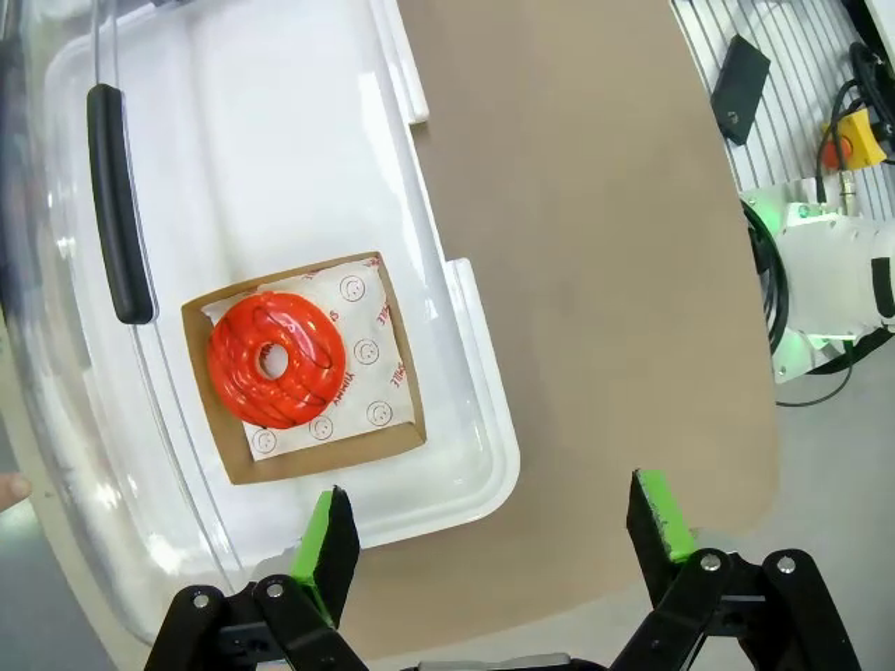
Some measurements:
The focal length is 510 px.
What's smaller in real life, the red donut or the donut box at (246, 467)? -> The red donut
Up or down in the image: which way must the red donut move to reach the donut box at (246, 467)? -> Down
